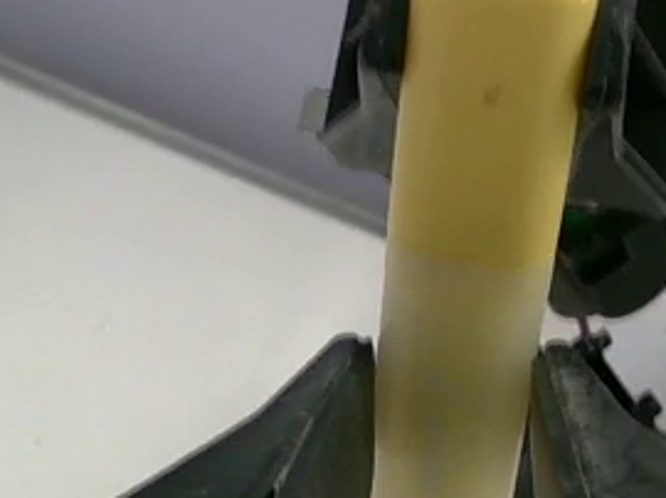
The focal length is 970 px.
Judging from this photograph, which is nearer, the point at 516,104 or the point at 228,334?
the point at 516,104

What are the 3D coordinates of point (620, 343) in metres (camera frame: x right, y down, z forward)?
(0.150, 0.050, 0.488)

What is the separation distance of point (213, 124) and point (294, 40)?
0.11 metres

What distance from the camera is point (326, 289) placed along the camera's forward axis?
708mm

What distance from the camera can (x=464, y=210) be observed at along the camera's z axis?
135 millimetres

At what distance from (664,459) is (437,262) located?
5.6 cm

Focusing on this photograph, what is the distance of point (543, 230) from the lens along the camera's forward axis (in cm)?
13.8

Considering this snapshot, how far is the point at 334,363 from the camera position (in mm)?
130

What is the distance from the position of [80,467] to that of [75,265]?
0.505 feet

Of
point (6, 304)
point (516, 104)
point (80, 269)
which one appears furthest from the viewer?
point (80, 269)

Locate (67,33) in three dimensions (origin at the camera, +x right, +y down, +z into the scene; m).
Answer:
(-0.206, -0.171, 0.807)

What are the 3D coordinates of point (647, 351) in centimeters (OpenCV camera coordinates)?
(16.1, 5.3, 47.9)

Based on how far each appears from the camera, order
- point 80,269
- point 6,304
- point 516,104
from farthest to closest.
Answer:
point 80,269 → point 6,304 → point 516,104

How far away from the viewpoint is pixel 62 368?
1.911 ft

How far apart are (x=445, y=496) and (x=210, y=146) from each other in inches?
26.27

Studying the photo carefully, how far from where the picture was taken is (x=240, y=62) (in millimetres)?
786

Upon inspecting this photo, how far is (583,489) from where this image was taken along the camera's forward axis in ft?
0.28

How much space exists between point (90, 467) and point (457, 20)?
461 millimetres

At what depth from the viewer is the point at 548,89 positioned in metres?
0.13

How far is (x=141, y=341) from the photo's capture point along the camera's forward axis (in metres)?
0.62

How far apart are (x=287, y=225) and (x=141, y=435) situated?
23.2 cm

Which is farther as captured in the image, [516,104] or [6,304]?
[6,304]
